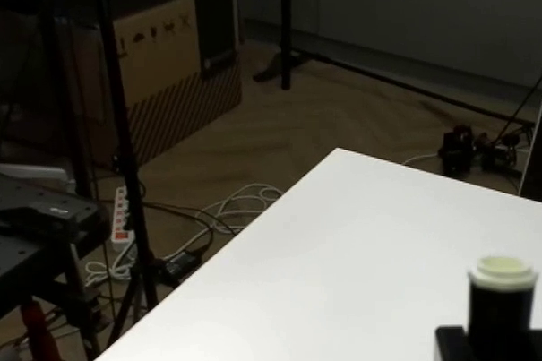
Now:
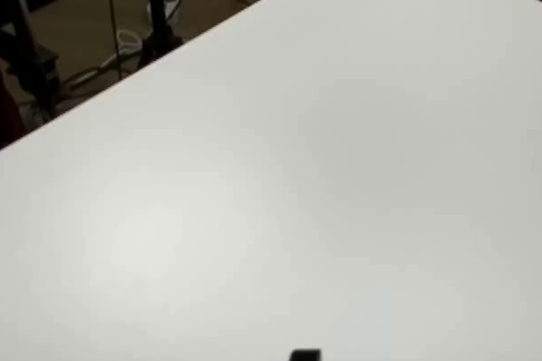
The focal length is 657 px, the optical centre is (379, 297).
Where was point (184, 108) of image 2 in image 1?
[217, 314]
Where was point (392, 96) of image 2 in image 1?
[376, 274]
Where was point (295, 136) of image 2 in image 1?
[309, 319]
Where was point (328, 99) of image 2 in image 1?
[327, 286]
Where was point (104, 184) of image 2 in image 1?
out of view
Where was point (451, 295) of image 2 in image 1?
out of view
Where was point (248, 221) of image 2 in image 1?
out of view
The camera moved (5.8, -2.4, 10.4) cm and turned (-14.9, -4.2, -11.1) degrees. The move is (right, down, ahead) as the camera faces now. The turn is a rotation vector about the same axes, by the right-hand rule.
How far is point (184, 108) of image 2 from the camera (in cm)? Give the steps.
Match in image 1: (217, 314)
Lens distortion: small
Without the rotation = (217, 314) rotated by (14.9, 4.2, 11.1) degrees = (279, 114)
Disparity in x = 279 − 184 = 95 px
Pixels from centre = 279 − 379 = -100 px
Depth = (focal length × move right − pixels from centre × move ahead) / disparity = (657 × 5.8 − (-100) × 10.4) / 95 = (3810.6 − (-1040)) / 95 = 4850.6 / 95 = 51.1 cm
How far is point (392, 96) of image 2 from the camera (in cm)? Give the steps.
Match in image 1: (376, 274)
Lens distortion: small
Without the rotation = (376, 274) rotated by (14.9, 4.2, 11.1) degrees = (447, 103)
Disparity in x = 447 − 392 = 55 px
Pixels from centre = 447 − 379 = 68 px
Depth = (focal length × move right − pixels from centre × move ahead) / disparity = (657 × 5.8 − 68 × 10.4) / 55 = (3810.6 − 707.2) / 55 = 3103.4 / 55 = 56.4 cm
